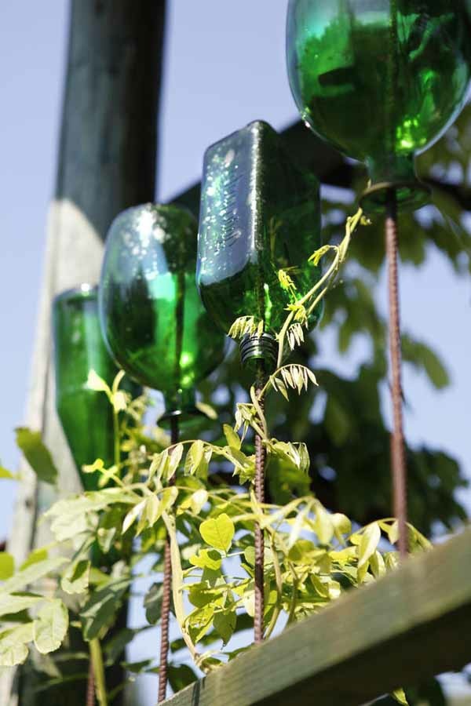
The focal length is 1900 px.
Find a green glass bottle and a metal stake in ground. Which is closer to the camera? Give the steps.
Green glass bottle: pixel (255, 231), depth ≈ 167.2 cm
Metal stake in ground: pixel (395, 374), depth ≈ 138.9 cm
Comparison: 138.9 < 167.2
Answer: metal stake in ground
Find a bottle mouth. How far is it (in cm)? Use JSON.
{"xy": [402, 192], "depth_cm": 151.1}
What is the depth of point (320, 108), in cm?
157.6
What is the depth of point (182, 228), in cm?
203.0
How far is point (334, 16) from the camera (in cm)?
159.6
